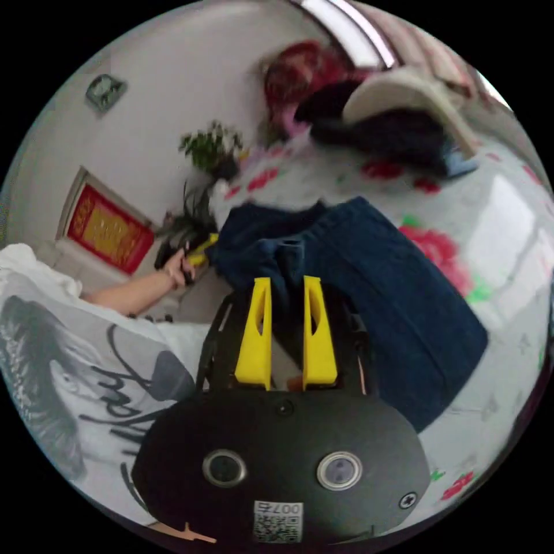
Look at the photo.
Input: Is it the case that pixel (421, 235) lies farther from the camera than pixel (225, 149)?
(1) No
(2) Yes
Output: 1
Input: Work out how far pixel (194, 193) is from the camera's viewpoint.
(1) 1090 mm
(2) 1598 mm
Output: 1
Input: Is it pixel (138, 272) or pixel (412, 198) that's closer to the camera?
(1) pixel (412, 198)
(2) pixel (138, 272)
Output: 1
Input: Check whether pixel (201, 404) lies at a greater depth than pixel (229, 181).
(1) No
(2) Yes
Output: 1
